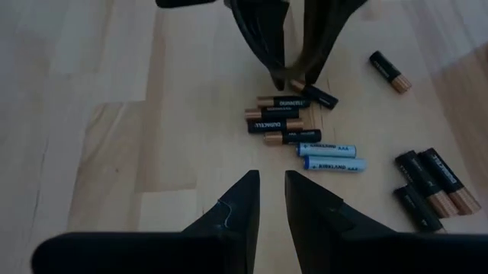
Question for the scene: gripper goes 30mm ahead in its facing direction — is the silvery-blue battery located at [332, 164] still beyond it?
yep

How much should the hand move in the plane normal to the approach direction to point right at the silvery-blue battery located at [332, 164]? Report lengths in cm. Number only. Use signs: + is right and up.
(5.2, -2.4)

